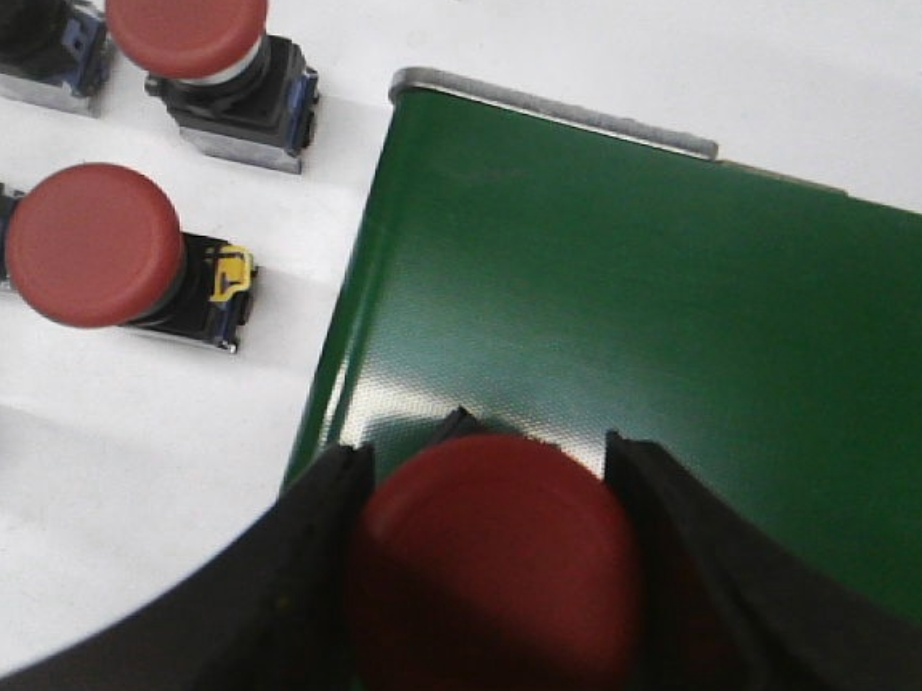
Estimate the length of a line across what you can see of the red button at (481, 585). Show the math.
Actual span ≈ 3.8 cm
Edge pixels: (345, 585), (640, 585)
Span in pixels = 640 - 345 = 295 px
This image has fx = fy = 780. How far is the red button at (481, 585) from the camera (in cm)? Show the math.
Depth = focal length × actual span / span in pixels = 780 × 3.8 / 295 = 10.0 cm
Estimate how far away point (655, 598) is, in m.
0.101
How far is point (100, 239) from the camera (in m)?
0.176
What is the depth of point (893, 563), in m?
0.175
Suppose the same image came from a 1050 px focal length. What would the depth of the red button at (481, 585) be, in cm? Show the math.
Depth = focal length × actual span / span in pixels = 1050 × 3.8 / 295 = 13.5 cm
